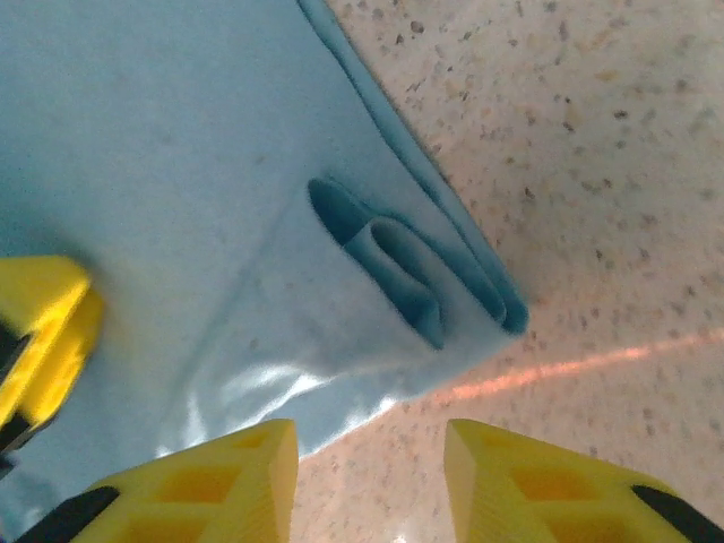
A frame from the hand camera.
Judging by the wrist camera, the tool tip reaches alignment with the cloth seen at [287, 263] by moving up.
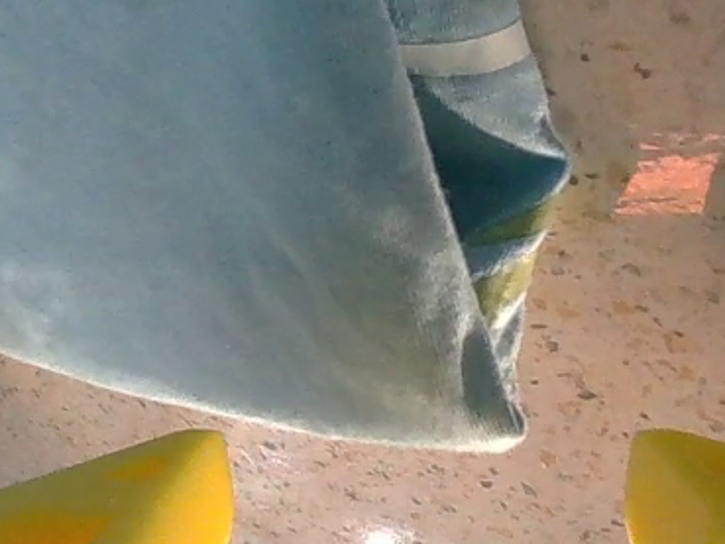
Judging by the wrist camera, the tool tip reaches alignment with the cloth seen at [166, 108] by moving up.
